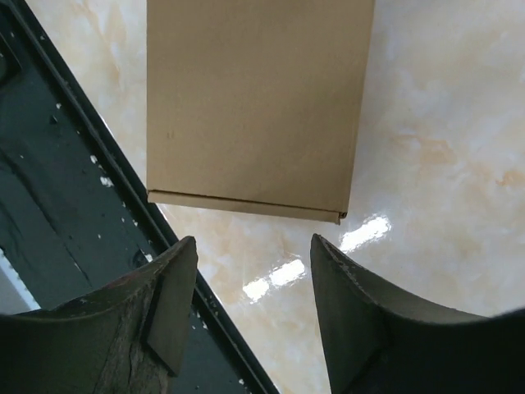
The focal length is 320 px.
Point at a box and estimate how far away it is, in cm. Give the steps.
Location: (256, 81)
Edge pixels: (148, 111), (359, 111)
Size in pixels = 359 - 148 = 211 px
Real size: about 10.0 cm
Distance = focal length * real size / size in pixels = 320 * 10.0 / 211 = 15.2 cm
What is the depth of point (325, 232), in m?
0.217
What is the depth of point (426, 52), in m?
0.186
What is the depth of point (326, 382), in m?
0.240
